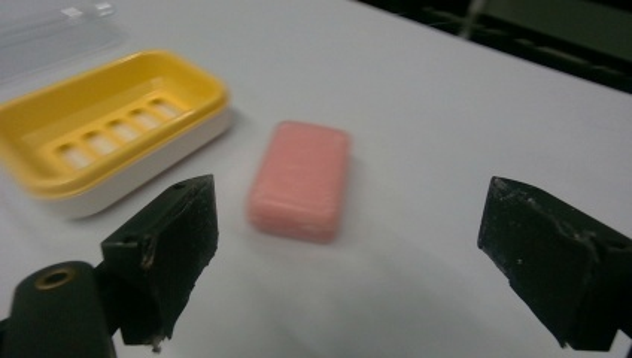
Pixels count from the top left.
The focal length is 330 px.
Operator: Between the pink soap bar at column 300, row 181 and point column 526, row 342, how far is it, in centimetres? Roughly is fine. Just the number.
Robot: 15
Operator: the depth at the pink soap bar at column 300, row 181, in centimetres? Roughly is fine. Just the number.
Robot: 19
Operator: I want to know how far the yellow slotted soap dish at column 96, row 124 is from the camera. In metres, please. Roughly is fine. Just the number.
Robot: 0.23
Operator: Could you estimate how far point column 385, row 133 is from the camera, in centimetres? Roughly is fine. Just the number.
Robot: 27
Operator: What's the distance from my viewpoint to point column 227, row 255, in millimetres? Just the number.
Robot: 184
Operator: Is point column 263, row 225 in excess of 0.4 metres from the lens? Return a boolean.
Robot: False
